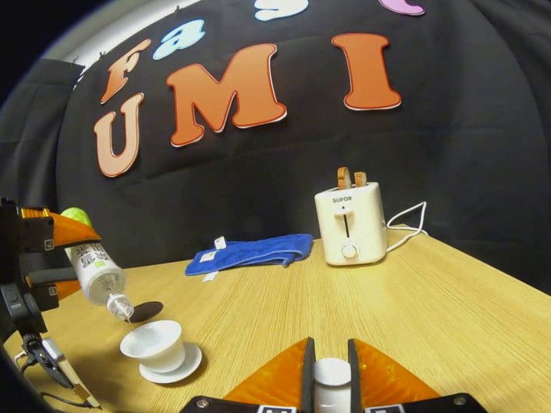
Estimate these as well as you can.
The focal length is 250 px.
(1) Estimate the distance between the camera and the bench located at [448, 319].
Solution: About 211 mm.
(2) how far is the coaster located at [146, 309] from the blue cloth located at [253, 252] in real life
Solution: About 349 mm.
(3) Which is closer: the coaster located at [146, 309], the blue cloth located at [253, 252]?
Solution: The coaster.
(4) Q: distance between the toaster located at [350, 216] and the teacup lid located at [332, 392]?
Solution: About 412 mm.
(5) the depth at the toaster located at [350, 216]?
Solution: About 468 mm.
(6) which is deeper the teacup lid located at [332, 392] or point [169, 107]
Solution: Point [169, 107].
